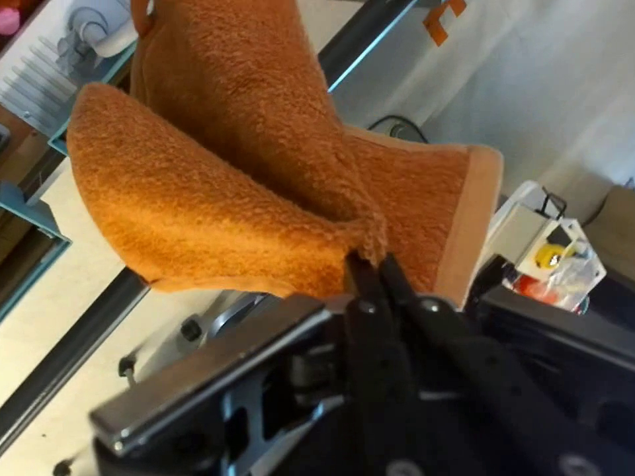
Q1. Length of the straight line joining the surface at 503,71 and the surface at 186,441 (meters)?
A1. 1.998 m

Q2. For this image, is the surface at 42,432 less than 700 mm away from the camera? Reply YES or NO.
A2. NO

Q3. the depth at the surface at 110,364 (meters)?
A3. 1.655 m

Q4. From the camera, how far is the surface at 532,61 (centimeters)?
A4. 186.9 cm

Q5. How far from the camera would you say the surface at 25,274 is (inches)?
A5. 23.8 in

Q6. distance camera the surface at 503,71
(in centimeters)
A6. 183.5 cm

